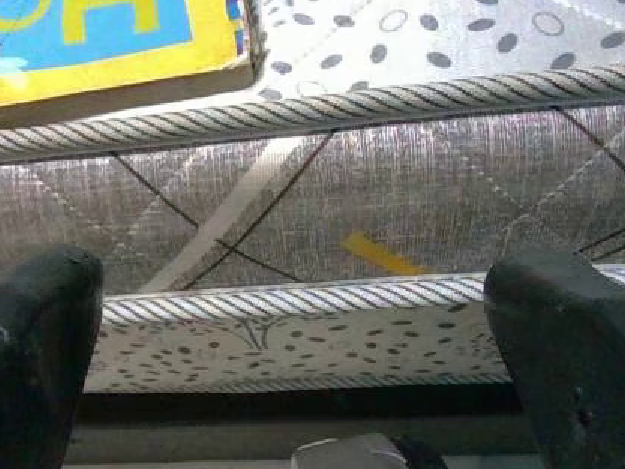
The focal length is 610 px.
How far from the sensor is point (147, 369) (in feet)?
0.935

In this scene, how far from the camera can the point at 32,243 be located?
21.0 centimetres

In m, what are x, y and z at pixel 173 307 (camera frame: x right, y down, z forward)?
(-0.054, 0.028, 0.231)

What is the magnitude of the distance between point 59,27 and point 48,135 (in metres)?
0.043

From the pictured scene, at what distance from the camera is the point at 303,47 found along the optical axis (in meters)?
0.197

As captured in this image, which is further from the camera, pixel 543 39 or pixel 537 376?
pixel 543 39

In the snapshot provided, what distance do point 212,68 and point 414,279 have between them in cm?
9.9

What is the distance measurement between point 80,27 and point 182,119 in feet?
0.183

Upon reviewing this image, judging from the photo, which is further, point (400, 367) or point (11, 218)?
point (400, 367)

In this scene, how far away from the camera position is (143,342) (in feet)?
0.837

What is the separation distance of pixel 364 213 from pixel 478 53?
2.31 inches

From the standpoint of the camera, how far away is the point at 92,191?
19.8cm

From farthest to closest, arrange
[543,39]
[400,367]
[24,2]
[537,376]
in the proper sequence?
[400,367]
[24,2]
[543,39]
[537,376]

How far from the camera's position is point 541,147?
0.184 m

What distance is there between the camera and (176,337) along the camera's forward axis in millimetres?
250

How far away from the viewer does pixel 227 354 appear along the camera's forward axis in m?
0.267

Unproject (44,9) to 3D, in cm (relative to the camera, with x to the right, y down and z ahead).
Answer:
(-9.5, -7.9, 20.9)

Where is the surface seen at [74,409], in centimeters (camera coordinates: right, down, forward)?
(-3.5, 2.6, 8.6)

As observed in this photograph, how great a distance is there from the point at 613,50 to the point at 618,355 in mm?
143

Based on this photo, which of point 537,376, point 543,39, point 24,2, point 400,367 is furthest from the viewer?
point 400,367

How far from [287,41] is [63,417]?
150 mm

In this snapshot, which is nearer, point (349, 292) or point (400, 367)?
point (349, 292)

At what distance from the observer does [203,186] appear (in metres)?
0.196
